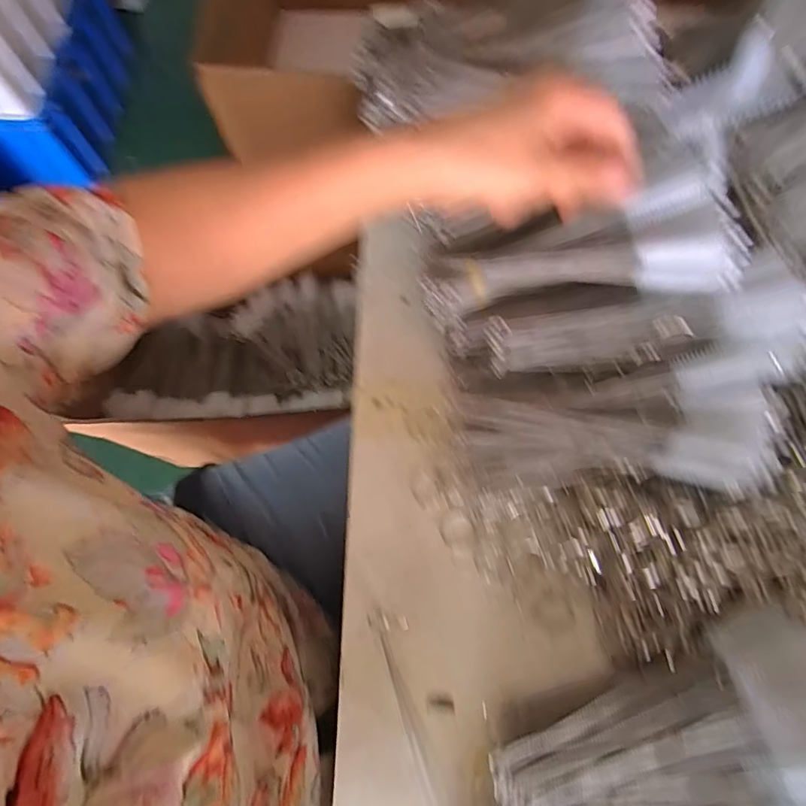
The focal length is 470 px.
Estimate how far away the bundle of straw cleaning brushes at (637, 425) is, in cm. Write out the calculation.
Edge pixels: (462, 425), (776, 435)
Physical span ~ 21.2 cm
Apparent span = sqrt((776 - 462)**2 + (435 - 425)**2) = 314 px
Distance from the camera = focal length * physical span / apparent span = 470 * 21.2 / 314 = 31.7 cm
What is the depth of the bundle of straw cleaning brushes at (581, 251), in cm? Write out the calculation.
Edge pixels: (426, 271), (738, 230)
Physical span ~ 21.9 cm
Apparent span = sqrt((738 - 426)**2 + (271 - 230)**2) = 315 px
Distance from the camera = focal length * physical span / apparent span = 470 * 21.9 / 315 = 32.7 cm
